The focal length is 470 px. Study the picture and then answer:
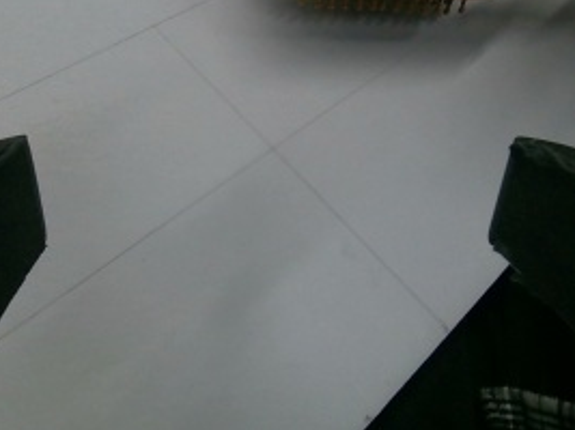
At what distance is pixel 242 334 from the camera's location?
178 millimetres

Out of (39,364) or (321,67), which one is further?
(321,67)

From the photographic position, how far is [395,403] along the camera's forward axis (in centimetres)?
18.5

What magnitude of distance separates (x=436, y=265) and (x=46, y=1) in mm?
230

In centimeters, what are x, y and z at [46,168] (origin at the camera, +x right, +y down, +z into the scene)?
(-10.2, -1.9, 18.7)

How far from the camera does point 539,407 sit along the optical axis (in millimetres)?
245

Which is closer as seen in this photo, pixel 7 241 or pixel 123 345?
pixel 7 241

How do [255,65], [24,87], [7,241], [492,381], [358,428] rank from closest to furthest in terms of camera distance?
[7,241] < [358,428] < [24,87] < [255,65] < [492,381]

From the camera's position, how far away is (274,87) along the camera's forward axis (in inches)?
9.18

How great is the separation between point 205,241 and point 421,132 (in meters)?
0.124

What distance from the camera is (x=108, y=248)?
0.588 ft

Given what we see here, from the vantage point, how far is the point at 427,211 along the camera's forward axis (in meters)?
0.222

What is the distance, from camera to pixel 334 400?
0.580 feet

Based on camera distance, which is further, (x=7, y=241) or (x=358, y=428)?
(x=358, y=428)

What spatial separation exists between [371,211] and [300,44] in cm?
10.2

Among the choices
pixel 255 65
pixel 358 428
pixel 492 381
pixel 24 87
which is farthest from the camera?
pixel 492 381

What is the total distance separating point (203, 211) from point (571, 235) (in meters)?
0.142

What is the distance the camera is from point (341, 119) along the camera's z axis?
0.234 metres

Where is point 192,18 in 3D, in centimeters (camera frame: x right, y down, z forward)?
(-5.1, -10.5, 24.1)

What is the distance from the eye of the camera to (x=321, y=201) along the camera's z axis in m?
0.212

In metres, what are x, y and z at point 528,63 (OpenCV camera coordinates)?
(0.138, -0.088, 0.283)

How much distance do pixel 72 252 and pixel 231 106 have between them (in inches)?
3.94

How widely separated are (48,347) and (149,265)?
0.151 ft
